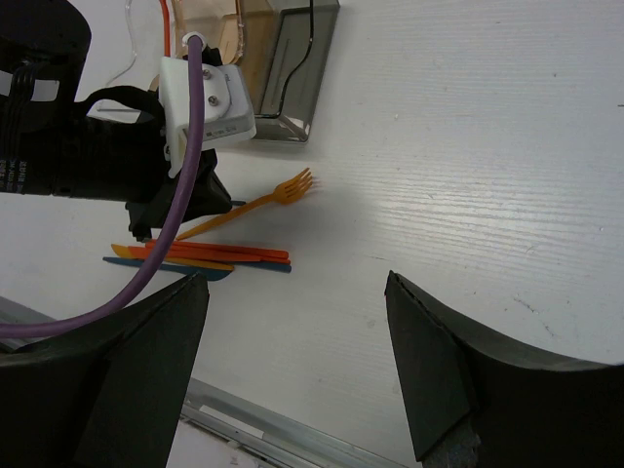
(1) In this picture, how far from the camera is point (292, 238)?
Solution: 36.7 cm
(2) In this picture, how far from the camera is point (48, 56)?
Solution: 17.7 cm
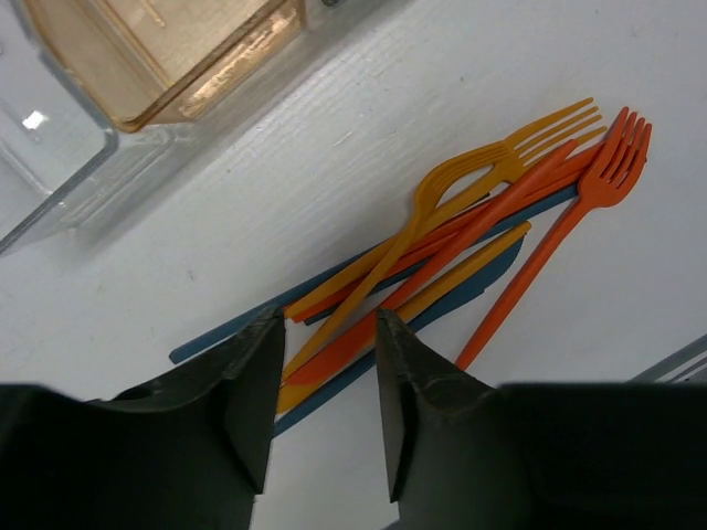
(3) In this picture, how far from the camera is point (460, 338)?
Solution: 23.9 cm
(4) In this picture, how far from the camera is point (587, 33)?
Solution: 19.4 cm
